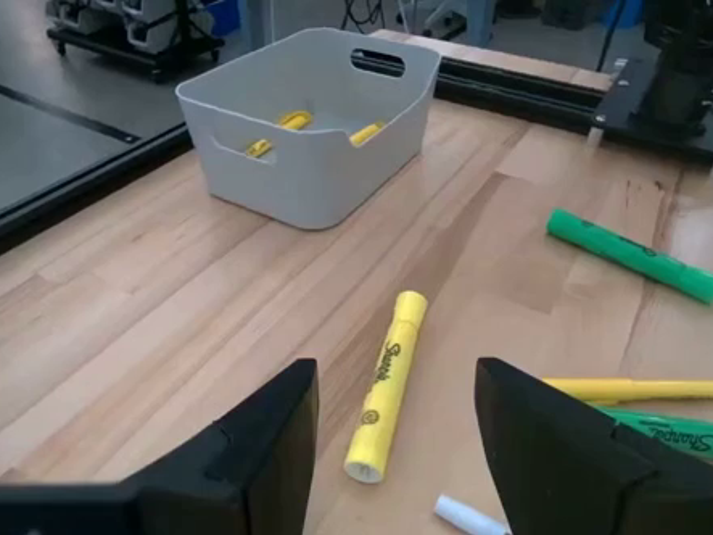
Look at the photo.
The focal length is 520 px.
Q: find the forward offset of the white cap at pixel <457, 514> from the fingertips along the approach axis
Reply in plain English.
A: Close to 0.083 m.
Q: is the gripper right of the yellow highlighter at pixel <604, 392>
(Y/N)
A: N
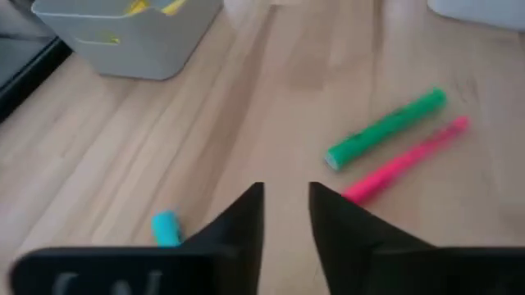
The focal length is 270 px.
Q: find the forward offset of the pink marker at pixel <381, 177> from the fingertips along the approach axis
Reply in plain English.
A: Close to 0.081 m.
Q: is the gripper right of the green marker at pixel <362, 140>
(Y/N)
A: N
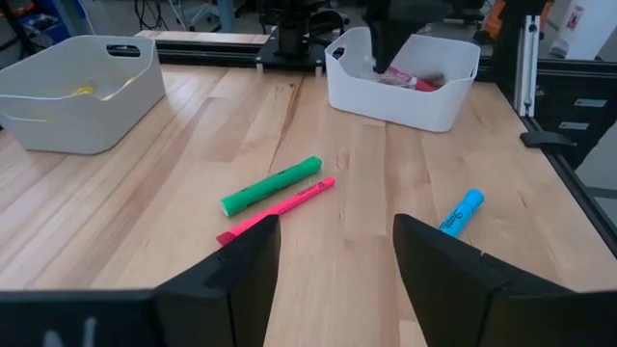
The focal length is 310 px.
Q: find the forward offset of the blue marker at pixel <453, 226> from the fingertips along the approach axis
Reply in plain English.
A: Close to 0.155 m.
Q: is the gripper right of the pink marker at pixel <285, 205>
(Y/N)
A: Y
